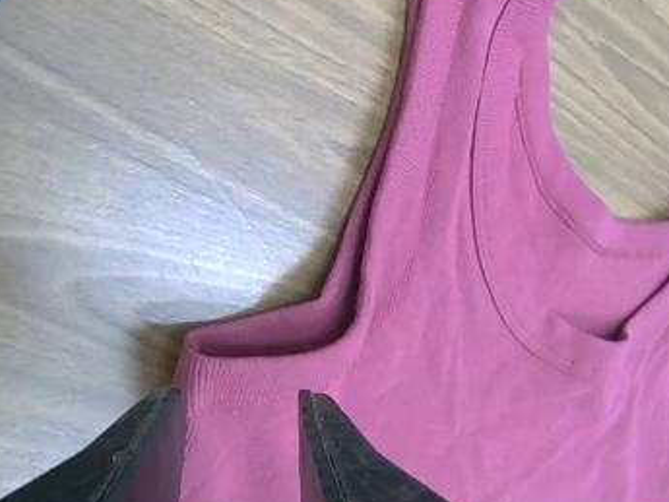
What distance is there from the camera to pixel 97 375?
0.23 m

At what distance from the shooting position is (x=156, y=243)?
0.777ft

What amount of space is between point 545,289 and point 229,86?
176 mm

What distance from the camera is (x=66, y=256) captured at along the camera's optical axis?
8.72 inches

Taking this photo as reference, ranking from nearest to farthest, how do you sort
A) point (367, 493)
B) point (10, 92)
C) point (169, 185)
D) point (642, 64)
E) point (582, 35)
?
1. point (367, 493)
2. point (10, 92)
3. point (169, 185)
4. point (582, 35)
5. point (642, 64)

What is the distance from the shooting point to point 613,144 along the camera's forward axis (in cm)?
35.6

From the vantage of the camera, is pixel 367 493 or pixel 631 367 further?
pixel 631 367

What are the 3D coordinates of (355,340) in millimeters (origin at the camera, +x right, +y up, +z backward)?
(8, -33, -282)

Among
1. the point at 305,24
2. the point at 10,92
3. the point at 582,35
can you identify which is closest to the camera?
the point at 10,92

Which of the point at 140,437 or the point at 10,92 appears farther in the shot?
the point at 10,92

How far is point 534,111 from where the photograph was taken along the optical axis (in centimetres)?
32.3

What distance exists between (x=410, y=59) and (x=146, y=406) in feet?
0.62

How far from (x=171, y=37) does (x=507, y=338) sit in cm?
19.2

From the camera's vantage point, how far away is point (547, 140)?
330 millimetres

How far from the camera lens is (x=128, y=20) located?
22.3cm

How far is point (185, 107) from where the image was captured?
0.24m

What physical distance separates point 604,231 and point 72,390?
0.814 ft

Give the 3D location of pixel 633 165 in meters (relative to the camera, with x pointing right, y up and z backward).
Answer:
(0.137, 0.038, -0.366)

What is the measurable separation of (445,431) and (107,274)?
0.542ft

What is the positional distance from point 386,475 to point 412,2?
0.712 ft

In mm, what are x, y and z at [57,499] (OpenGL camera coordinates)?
(-33, -29, -85)

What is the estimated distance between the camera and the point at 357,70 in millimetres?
272

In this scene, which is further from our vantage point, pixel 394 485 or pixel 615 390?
pixel 615 390
